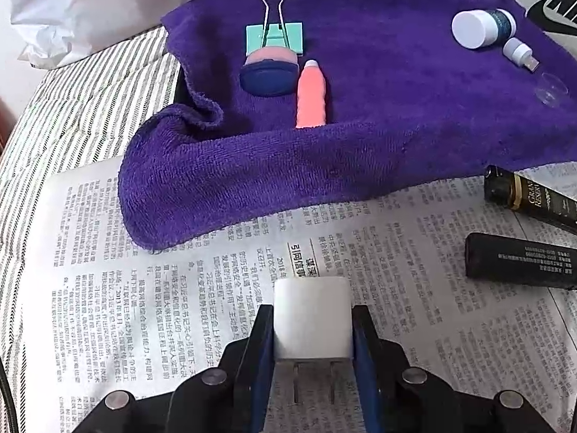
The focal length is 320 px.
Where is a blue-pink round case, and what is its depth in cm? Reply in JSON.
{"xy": [267, 74], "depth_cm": 17.4}
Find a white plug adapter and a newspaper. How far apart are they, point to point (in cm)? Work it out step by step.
White plug adapter: at (313, 315), depth ≈ 10.2 cm
Newspaper: at (212, 288), depth ≈ 13.1 cm
Difference across the image ≈ 4.3 cm
Depth difference = 13.1 − 10.2 = 2.9 cm
Straight-line distance = √(difference across the image² + depth difference²) = √(4.3² + 2.9²) = 5.2 cm
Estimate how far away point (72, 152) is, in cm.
17.6
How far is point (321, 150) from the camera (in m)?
0.130
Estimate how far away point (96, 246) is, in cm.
13.8
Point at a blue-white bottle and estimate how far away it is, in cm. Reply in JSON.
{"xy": [483, 25], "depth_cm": 20.5}
